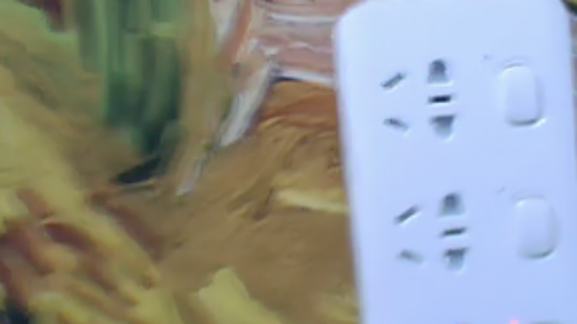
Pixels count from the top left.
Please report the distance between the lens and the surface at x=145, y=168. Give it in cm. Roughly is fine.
30 centimeters.

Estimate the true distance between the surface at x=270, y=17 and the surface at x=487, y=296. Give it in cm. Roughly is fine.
11 centimeters.

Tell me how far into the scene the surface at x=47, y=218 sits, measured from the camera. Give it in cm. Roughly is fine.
30 centimeters.

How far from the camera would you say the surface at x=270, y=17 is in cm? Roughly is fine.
30 centimeters.

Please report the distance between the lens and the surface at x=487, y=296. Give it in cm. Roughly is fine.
28 centimeters.

